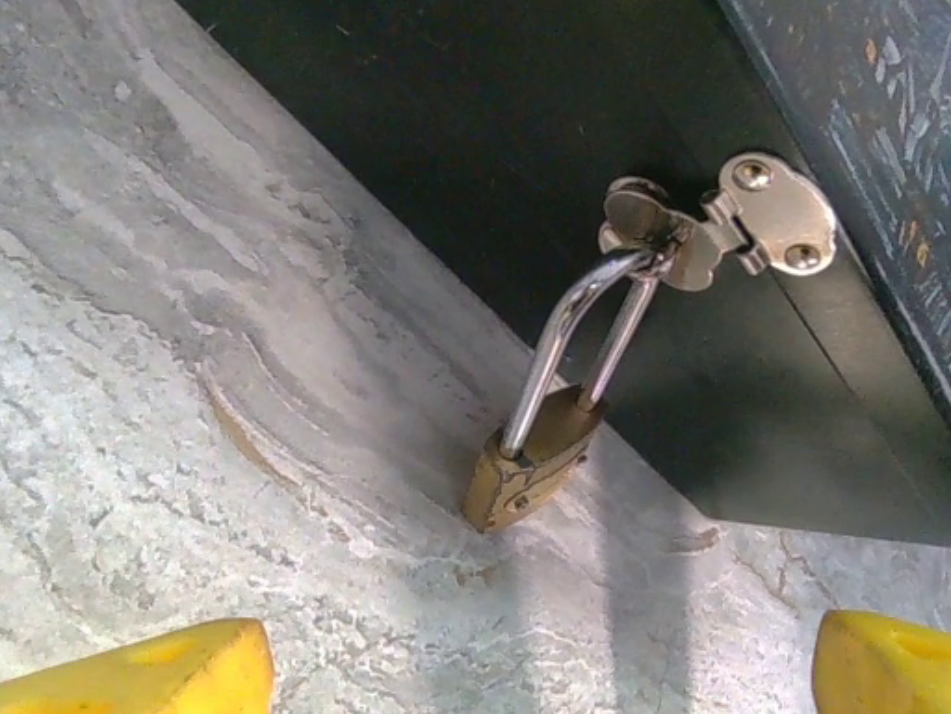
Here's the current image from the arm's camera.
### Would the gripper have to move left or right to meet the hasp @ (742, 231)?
right

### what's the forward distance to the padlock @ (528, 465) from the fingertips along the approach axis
around 4.9 cm

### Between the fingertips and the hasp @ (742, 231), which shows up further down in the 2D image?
the fingertips

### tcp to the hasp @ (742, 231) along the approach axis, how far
around 3.5 cm

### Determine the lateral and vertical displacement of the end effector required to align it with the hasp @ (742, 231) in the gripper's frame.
2.9 cm to the right, 4.6 cm up

